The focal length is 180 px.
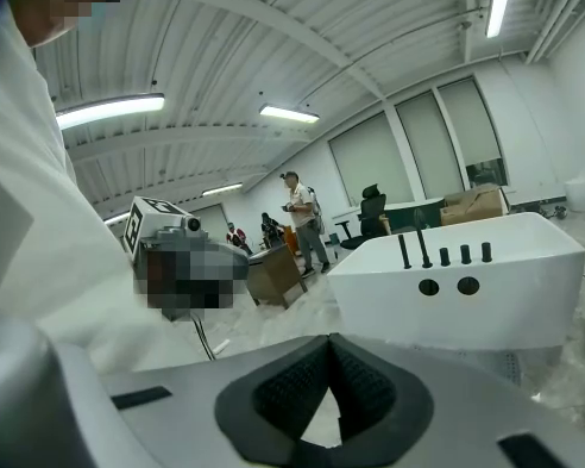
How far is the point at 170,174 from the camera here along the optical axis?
355.9 centimetres

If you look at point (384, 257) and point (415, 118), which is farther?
point (415, 118)

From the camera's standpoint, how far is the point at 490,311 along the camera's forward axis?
1.616 feet

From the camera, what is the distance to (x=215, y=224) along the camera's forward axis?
6.043 m

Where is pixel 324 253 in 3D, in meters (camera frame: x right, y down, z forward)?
(0.535, 0.325, 3.025)

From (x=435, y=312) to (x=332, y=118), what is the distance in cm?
411.4

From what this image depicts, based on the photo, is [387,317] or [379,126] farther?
[379,126]

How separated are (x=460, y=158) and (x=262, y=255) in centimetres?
372.5

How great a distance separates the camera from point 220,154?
145.65 inches

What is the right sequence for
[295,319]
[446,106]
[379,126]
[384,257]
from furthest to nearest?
[379,126] → [446,106] → [295,319] → [384,257]

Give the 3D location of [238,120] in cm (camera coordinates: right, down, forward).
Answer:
(-93.2, -183.3, 273.5)

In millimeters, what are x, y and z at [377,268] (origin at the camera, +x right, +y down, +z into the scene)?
(513, 208, 994)

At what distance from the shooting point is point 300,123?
11.451 ft

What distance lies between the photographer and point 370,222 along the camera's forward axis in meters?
2.259

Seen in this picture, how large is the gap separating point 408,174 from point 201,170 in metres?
4.577

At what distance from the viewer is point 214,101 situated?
2.082m

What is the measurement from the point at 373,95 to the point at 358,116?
1.945ft

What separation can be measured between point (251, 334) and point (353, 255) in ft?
4.943

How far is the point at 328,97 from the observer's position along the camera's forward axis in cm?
274.8

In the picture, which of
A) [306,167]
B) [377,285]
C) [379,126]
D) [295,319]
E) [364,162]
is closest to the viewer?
[377,285]

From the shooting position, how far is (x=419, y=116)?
2616 millimetres

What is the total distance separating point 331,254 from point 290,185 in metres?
1.688
